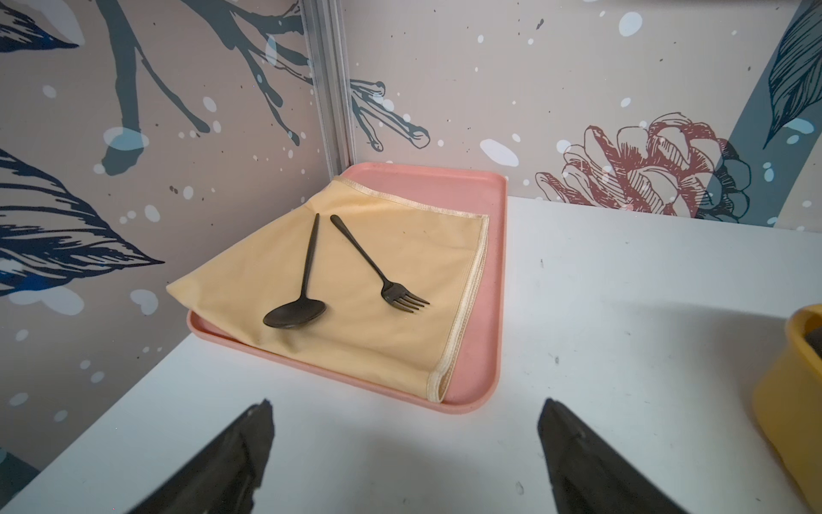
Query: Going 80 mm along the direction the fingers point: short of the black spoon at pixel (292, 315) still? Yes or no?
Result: Yes.
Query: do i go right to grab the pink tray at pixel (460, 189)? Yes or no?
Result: Yes.
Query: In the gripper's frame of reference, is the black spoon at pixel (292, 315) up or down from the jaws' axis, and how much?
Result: Down by 6.5 cm.
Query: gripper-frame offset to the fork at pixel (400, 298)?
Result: Left by 0.5 cm, down by 6.8 cm, forward by 15.6 cm.
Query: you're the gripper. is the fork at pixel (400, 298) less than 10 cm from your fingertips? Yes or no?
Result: No.
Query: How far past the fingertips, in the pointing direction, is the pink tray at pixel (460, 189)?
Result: ~38.1 cm.
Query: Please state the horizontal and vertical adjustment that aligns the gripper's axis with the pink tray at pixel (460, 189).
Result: Right by 8.6 cm, down by 3.5 cm.
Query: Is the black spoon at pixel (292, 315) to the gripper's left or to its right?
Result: Left.
